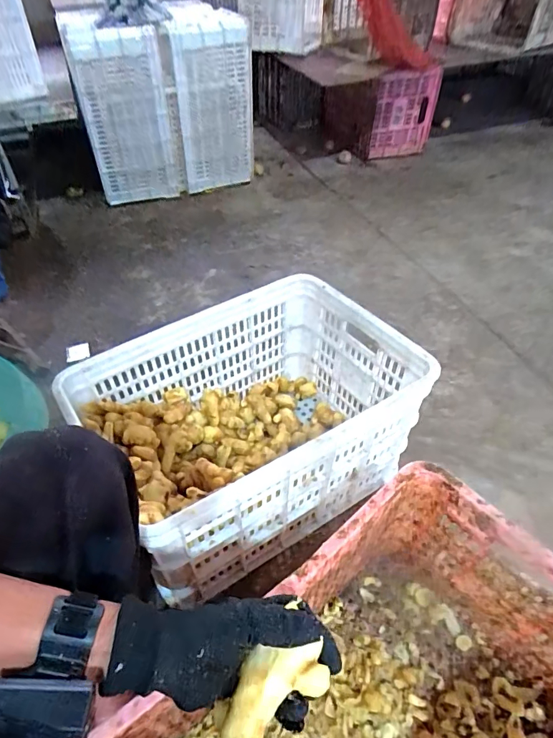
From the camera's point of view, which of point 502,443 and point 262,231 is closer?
point 502,443

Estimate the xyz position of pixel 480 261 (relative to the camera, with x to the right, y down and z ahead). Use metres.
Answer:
(0.604, -0.310, 1.398)

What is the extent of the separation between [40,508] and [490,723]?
25.61 inches

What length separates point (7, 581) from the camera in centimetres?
29.5

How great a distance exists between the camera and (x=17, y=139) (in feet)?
7.13

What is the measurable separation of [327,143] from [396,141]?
0.30 m

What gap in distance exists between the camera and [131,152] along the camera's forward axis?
166.3 centimetres

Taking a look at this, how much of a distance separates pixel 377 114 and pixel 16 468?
1996 millimetres

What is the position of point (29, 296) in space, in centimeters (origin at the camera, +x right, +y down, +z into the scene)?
(-76.4, -21.8, 133.1)

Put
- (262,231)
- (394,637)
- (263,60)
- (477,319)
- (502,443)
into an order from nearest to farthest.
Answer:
1. (394,637)
2. (502,443)
3. (477,319)
4. (262,231)
5. (263,60)

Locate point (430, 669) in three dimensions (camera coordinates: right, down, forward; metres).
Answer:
(0.225, 0.441, 0.607)

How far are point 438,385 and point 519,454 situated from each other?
0.734 feet

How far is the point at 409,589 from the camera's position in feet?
2.25

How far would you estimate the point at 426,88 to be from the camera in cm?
183.8

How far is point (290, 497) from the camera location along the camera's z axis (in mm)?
646

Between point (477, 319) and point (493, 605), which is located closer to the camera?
point (493, 605)

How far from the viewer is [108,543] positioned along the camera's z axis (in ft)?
1.24

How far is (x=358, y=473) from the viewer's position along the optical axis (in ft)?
2.48

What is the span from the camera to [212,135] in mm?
1785

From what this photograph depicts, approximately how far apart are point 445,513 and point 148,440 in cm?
45.5

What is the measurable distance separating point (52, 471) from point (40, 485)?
0.049 ft

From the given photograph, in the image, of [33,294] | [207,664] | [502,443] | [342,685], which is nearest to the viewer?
[207,664]

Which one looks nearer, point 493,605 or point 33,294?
point 493,605
